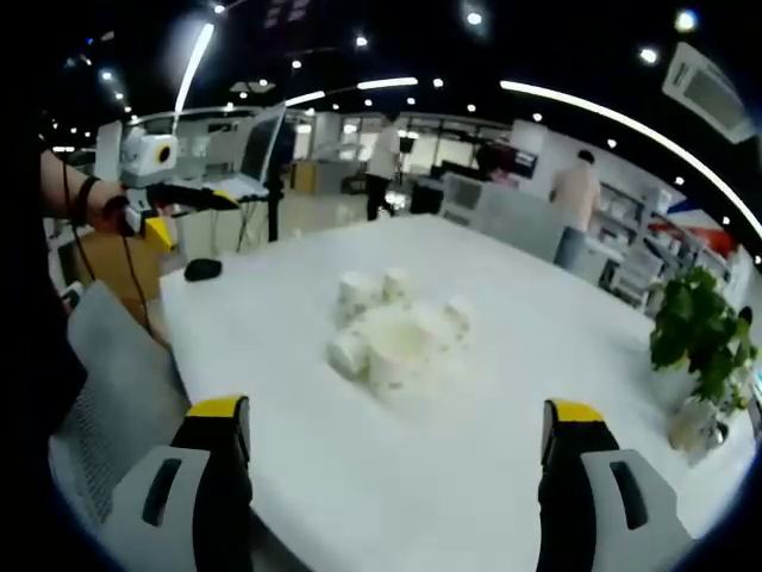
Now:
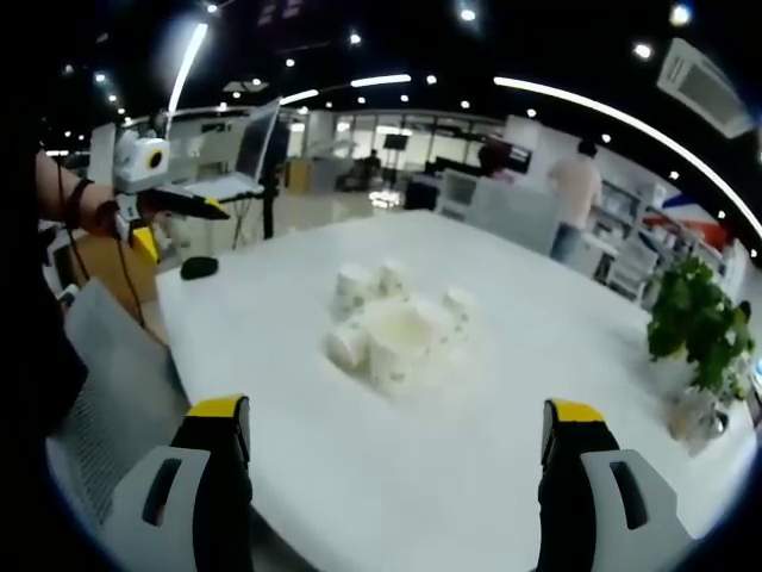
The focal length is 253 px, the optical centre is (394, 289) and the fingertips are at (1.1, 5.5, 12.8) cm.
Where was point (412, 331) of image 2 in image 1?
[413, 340]
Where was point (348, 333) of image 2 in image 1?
[348, 340]
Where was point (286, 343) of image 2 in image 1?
[287, 348]
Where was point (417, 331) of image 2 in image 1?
[417, 340]
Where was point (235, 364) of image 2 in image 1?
[237, 368]
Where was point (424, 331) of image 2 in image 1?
[425, 340]
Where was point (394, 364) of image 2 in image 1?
[394, 372]
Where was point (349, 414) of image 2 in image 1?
[348, 419]
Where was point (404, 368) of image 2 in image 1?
[403, 377]
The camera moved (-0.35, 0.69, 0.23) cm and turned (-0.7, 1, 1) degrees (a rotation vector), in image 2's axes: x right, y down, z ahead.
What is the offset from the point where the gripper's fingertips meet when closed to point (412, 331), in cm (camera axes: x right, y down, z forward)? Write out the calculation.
Match in image 1: (413, 340)
Lens distortion: small
With the camera's turn undone = (413, 340) rotated by (0.7, -1, -1) degrees = (409, 336)
Disparity in y = 336 - 331 = 5 px, too small to triangulate
Depth ≈ 27.6 cm
Right of the camera = (x - centre x) · depth / focal length = (412 - 394) · 27.6 / 253 = 2.0 cm
Down from the camera = (y - centre y) · depth / focal length = (331 - 289) · 27.6 / 253 = 4.6 cm
Offset = (right, down, depth) - fingertips = (2.0, 4.6, 27.6) - (1.1, 5.5, 12.8) = (0.9, -0.9, 14.8) cm
If I closed now, would that point be between the fingertips? no
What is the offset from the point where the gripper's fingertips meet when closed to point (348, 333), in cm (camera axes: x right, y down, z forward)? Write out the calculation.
Match in image 1: (348, 340)
Lens distortion: small
With the camera's turn undone = (348, 340) rotated by (0.7, -1, -1) degrees = (344, 338)
Disparity in y = 338 - 333 = 5 px, too small to triangulate
Depth ≈ 30.0 cm
Right of the camera ≈ -5.6 cm
Down from the camera ≈ 5.3 cm
Offset = (right, down, depth) - fingertips = (-5.6, 5.3, 30.0) - (1.1, 5.5, 12.8) = (-6.7, -0.2, 17.2) cm
If I closed now, would that point be between the fingertips? no
